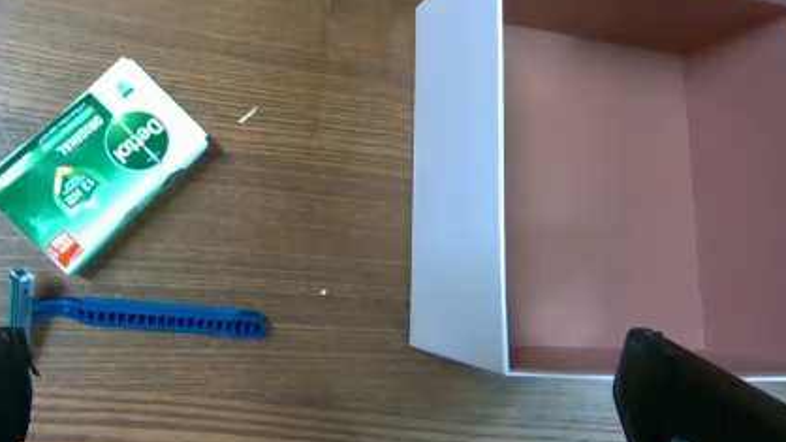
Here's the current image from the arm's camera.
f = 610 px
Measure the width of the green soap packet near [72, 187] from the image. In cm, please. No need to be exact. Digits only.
5

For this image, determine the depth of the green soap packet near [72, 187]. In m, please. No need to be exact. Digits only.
0.26

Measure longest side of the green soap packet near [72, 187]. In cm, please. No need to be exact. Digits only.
8

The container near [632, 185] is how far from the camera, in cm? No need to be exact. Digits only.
37

